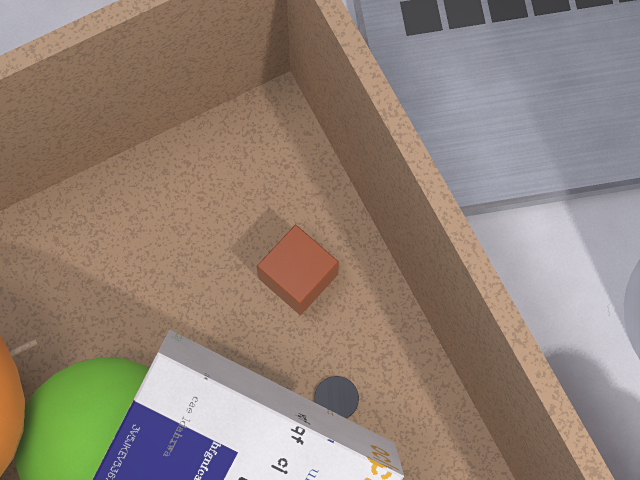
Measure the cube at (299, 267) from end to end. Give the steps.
Physical span: about 2.8 cm
Endpoints: (276, 294), (319, 245)
Span in pixels = sqrt((319 - 276)^2 + (294 - 245)^2) = 65 px
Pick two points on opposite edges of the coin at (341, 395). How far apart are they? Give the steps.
Physical span: about 1.7 cm
Endpoints: (319, 385), (357, 403)
Span in pixels = sqrt((357 - 319)^2 + (403 - 385)^2) = 42 px
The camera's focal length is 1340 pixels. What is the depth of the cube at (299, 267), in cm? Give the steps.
Depth = focal length * physical span / span in pixels = 1340 * 2.8 / 65 = 57.7 cm
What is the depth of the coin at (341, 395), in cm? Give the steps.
Depth = focal length * physical span / span in pixels = 1340 * 1.7 / 42 = 54.2 cm
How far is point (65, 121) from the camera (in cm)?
51.8
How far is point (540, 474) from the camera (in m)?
0.49
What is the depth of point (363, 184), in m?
0.55
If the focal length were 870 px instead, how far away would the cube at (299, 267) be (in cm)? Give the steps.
Depth = focal length * physical span / span in pixels = 870 * 2.8 / 65 = 37.5 cm
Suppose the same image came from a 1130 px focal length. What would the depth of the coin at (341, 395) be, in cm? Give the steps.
Depth = focal length * physical span / span in pixels = 1130 * 1.7 / 42 = 45.7 cm
